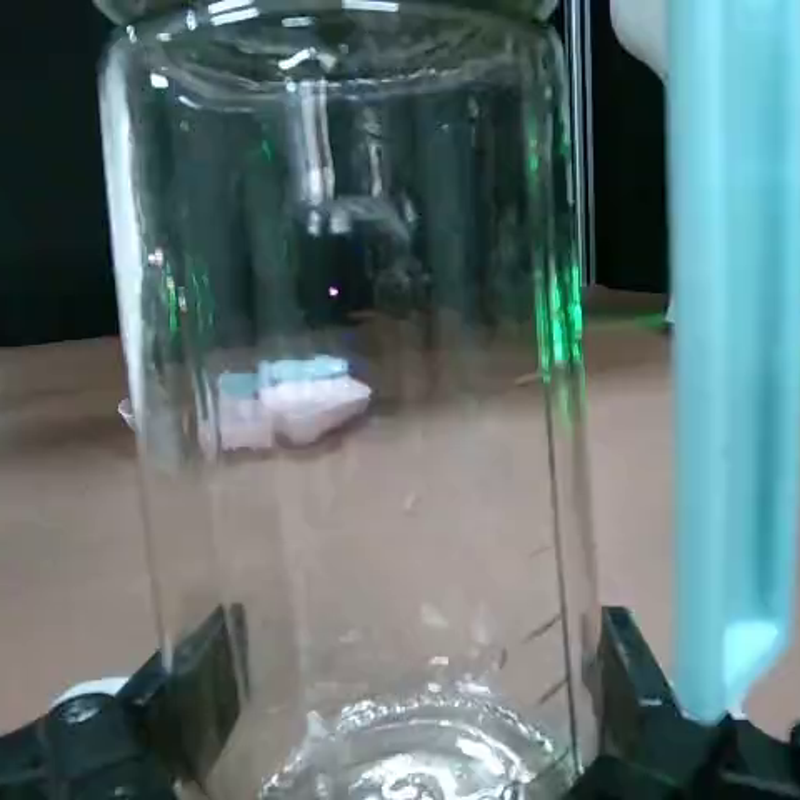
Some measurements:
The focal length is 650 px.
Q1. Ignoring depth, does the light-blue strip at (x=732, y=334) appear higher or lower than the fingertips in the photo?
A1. higher

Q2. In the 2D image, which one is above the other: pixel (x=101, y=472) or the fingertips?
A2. pixel (x=101, y=472)

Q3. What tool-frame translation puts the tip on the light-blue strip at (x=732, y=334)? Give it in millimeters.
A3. right: 49 / up: 69 / back: 57

